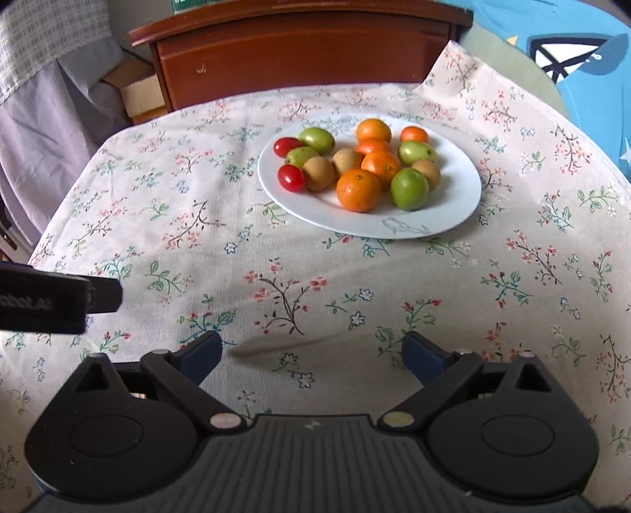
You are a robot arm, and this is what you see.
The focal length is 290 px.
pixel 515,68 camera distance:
22.5 centimetres
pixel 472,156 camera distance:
28.0 centimetres
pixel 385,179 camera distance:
22.1 centimetres
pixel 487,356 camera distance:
14.4 centimetres
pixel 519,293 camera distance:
17.0 centimetres
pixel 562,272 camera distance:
17.6 centimetres
